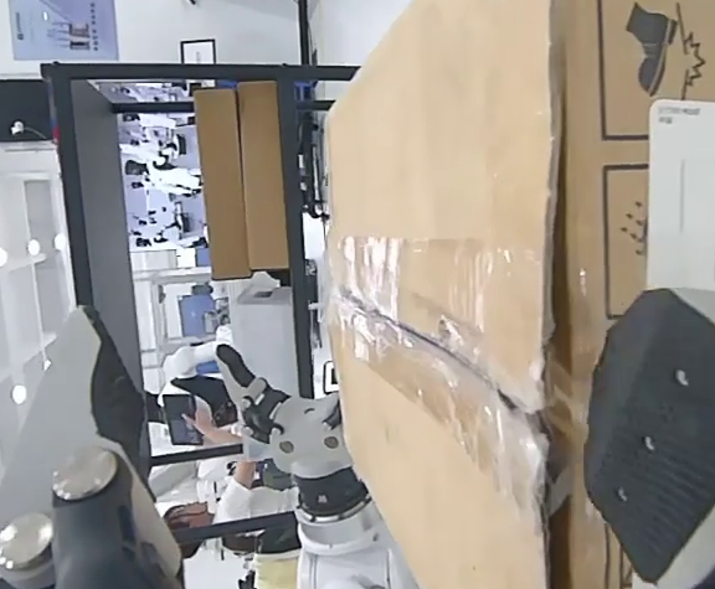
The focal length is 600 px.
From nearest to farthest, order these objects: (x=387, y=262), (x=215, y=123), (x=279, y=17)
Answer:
(x=387, y=262) < (x=215, y=123) < (x=279, y=17)

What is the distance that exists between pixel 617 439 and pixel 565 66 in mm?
77

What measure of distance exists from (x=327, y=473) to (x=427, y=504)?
0.255 meters

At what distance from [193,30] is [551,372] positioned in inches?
146.84

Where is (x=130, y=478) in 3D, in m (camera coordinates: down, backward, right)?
(0.024, -0.083, -0.029)

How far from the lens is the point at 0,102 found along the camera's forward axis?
3485 mm

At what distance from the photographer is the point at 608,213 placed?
130mm

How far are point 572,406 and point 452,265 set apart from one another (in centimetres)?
6.8

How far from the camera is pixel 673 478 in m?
0.082

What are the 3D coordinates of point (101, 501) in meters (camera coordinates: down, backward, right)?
(0.025, -0.079, -0.030)

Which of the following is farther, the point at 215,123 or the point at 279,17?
the point at 279,17

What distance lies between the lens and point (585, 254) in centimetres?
13.1

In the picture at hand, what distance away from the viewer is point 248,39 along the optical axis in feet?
11.260

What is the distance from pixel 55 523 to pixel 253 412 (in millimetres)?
428

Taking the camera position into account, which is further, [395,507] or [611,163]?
[395,507]

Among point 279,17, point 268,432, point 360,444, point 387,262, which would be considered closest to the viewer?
point 387,262

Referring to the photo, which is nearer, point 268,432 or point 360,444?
point 360,444

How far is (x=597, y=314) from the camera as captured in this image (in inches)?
5.28

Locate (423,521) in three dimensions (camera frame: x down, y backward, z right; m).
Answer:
(0.097, -0.265, 0.028)

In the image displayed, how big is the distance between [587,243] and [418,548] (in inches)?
7.70

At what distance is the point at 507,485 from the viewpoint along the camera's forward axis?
0.556ft

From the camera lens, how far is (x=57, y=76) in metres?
0.874

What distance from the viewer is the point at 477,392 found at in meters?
0.184
